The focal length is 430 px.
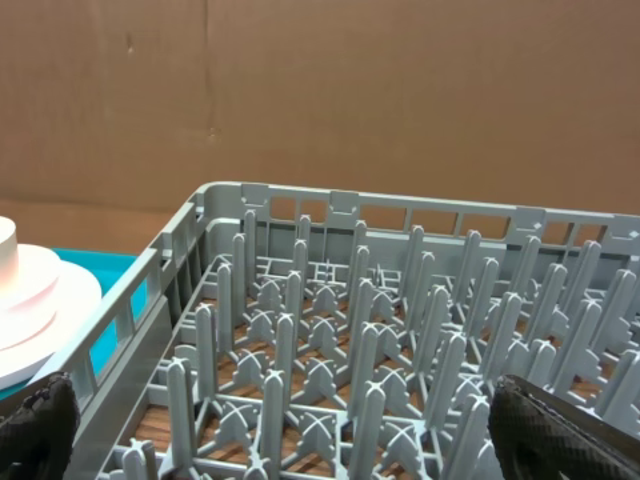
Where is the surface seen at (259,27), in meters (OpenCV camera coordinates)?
(-0.074, -0.258, 0.517)

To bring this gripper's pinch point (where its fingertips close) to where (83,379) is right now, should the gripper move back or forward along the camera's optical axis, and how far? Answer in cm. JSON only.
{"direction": "forward", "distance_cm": 13.0}

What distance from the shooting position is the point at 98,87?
1.811 feet

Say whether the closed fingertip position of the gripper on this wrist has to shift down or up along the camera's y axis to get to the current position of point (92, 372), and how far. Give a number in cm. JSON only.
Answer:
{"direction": "down", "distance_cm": 4.0}

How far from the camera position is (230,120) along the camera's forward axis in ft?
1.864

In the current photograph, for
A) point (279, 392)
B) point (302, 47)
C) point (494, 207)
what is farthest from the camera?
point (302, 47)

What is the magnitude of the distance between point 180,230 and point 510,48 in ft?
1.419

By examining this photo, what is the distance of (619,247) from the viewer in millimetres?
447

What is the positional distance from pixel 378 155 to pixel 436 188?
0.305 feet

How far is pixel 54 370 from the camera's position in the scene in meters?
0.199

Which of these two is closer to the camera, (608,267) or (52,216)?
(608,267)

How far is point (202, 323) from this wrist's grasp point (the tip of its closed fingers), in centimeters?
20.4

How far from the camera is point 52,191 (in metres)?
0.620

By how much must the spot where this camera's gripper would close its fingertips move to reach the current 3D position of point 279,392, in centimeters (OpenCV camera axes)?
(-1.4, 5.1, 14.5)

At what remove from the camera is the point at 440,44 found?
52.3 centimetres

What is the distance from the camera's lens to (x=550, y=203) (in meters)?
0.606

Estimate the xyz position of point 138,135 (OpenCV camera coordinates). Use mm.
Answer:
(-253, -145, 579)

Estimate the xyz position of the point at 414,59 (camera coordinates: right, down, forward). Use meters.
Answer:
(0.112, -0.218, 0.530)

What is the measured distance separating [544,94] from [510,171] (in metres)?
0.100

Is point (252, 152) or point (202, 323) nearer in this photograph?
point (202, 323)

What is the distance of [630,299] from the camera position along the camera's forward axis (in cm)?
42.9

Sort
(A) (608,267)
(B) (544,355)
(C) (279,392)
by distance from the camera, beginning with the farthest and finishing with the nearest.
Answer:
(A) (608,267) → (B) (544,355) → (C) (279,392)

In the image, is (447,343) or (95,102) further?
(95,102)

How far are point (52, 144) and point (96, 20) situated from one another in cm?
18.8

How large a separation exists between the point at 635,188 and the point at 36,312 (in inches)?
27.56

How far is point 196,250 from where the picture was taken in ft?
1.384

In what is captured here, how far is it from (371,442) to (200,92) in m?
0.471
